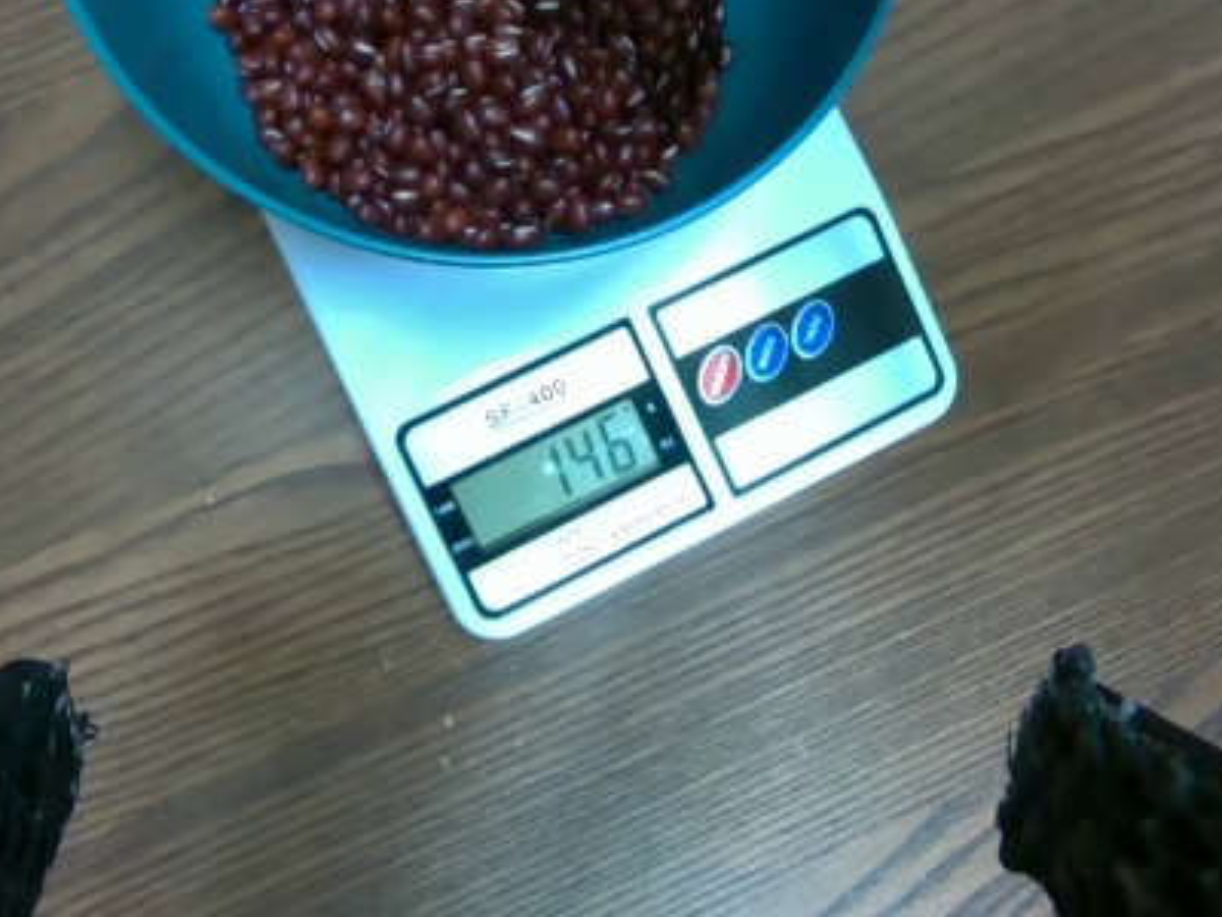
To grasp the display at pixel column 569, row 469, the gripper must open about 2 cm.
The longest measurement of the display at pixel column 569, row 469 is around 5 cm.
